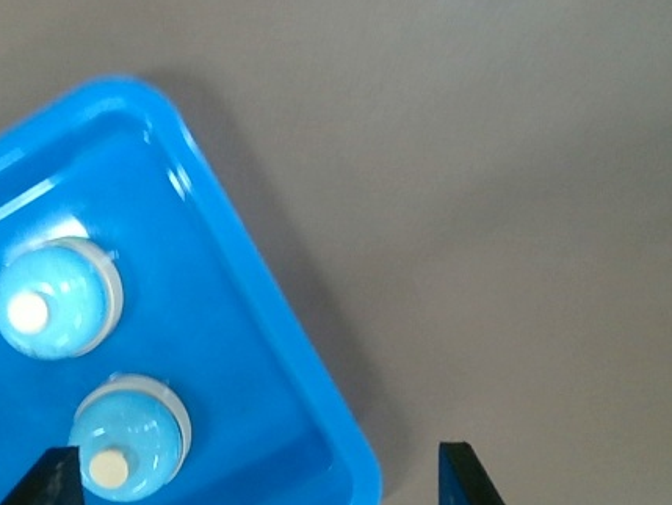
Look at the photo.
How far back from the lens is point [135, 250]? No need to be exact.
Roughly 32 cm.
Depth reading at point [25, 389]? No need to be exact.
Roughly 34 cm.
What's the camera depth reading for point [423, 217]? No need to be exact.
Roughly 32 cm.
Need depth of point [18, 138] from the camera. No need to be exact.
Roughly 28 cm.
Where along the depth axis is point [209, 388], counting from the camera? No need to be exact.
Roughly 34 cm.
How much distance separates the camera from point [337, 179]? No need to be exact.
Roughly 32 cm.
